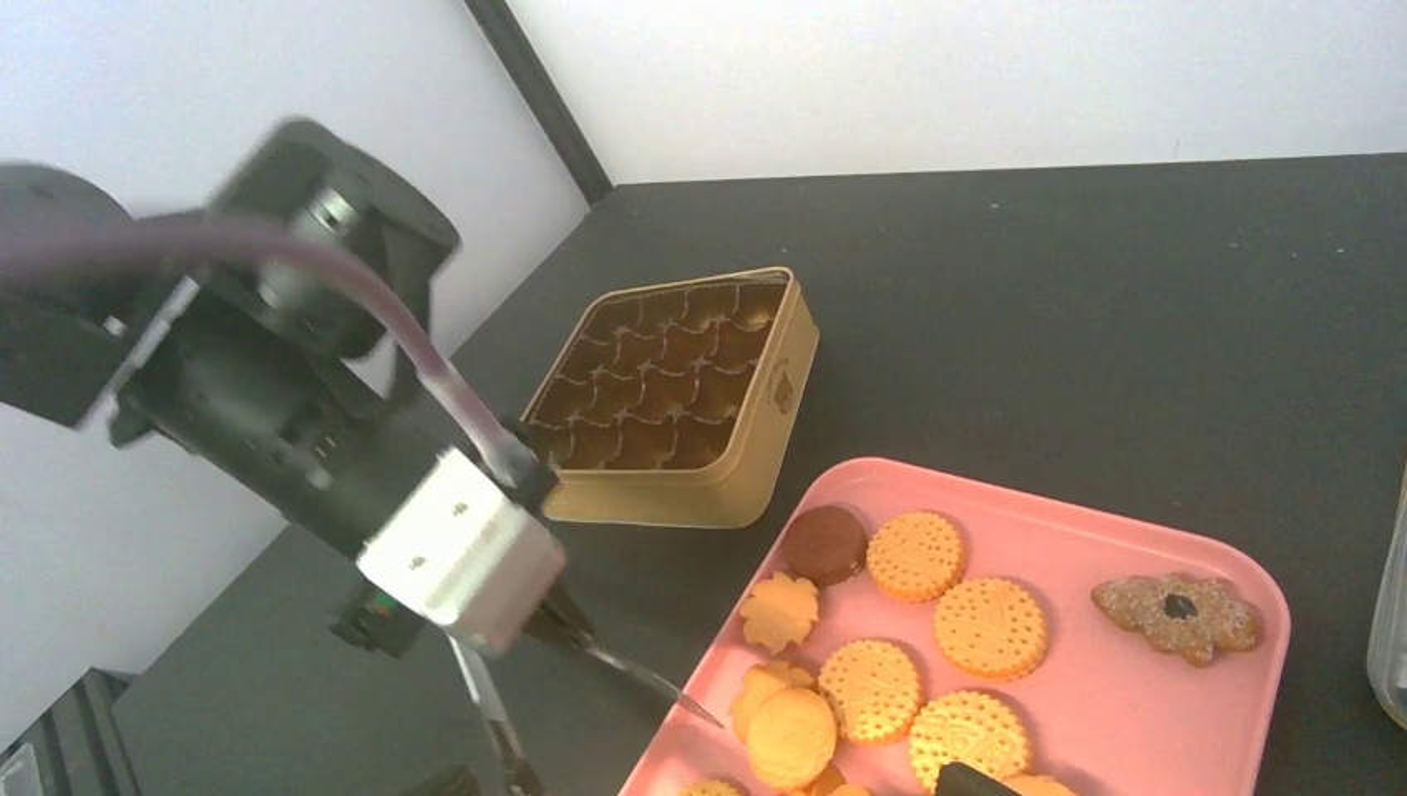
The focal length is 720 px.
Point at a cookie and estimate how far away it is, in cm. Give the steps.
Position in the image: (1180, 609)
Edges: (1170, 652), (1180, 576)
Size in pixels = √((1180 - 1170)² + (652 - 576)²) = 77 px
Physical size ≈ 3.3 cm
Depth = focal length × physical size / size in pixels = 720 × 3.3 / 77 = 30.9 cm
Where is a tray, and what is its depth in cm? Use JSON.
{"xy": [1150, 725], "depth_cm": 27.4}
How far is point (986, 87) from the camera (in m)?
0.545
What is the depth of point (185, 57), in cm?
61.9
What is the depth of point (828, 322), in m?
0.528
